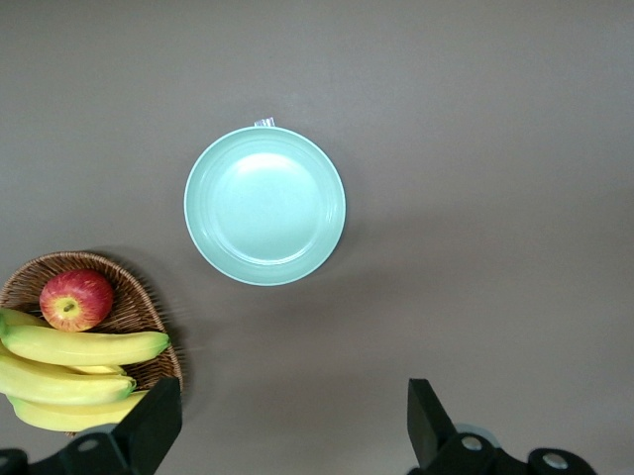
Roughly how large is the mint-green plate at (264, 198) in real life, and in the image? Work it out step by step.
Physical span: about 19.7 cm
Edge pixels: (184, 206), (345, 206)
Span in pixels = 345 - 184 = 161 px
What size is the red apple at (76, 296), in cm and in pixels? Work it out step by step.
Physical span: about 7.3 cm
Edge pixels: (76, 269), (76, 331)
Span in pixels = 331 - 269 = 62 px
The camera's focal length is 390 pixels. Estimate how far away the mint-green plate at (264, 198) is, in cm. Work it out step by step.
Depth = focal length * physical span / span in pixels = 390 * 19.7 / 161 = 47.7 cm
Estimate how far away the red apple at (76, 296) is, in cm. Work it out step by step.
Depth = focal length * physical span / span in pixels = 390 * 7.3 / 62 = 45.9 cm
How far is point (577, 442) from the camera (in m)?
0.570
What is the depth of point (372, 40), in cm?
45.7
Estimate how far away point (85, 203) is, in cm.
49.1
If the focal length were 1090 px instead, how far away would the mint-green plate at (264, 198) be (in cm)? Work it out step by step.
Depth = focal length * physical span / span in pixels = 1090 * 19.7 / 161 = 133.4 cm
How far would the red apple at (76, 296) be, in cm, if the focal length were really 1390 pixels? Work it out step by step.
Depth = focal length * physical span / span in pixels = 1390 * 7.3 / 62 = 163.7 cm
